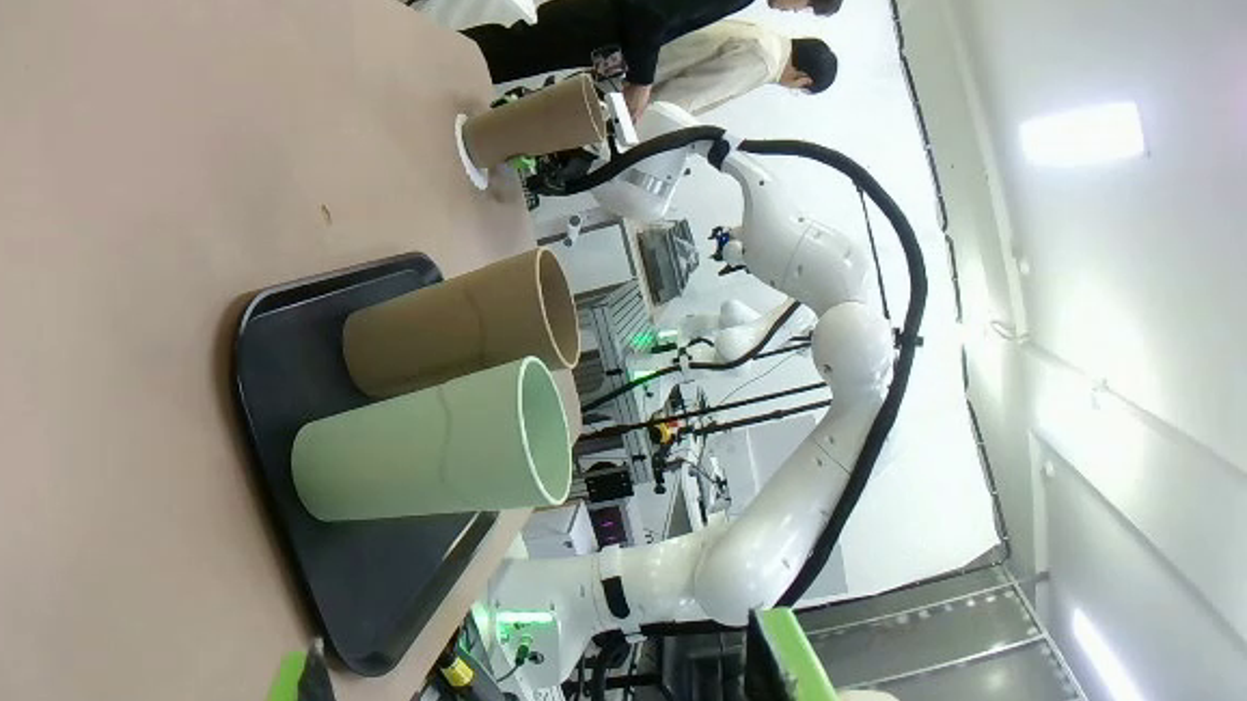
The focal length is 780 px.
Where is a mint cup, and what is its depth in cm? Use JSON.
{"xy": [467, 443], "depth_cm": 40.6}
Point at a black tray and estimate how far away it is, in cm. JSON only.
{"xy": [372, 576], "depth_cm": 52.3}
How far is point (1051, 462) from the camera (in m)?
3.788
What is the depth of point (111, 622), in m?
0.294
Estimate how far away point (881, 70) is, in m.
3.005
